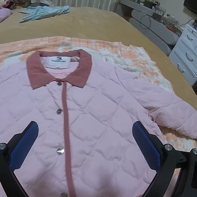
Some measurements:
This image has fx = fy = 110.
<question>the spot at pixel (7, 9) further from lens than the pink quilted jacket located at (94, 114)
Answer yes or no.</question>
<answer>Yes</answer>
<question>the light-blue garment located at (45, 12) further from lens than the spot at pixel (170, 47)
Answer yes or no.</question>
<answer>No</answer>
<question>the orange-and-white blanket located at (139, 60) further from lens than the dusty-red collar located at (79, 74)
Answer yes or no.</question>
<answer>Yes</answer>
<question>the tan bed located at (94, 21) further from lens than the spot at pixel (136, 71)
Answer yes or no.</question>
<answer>Yes</answer>
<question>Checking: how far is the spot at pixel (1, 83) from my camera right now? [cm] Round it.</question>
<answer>Approx. 26 cm</answer>
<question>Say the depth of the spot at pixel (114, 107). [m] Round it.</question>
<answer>Approx. 0.31 m</answer>
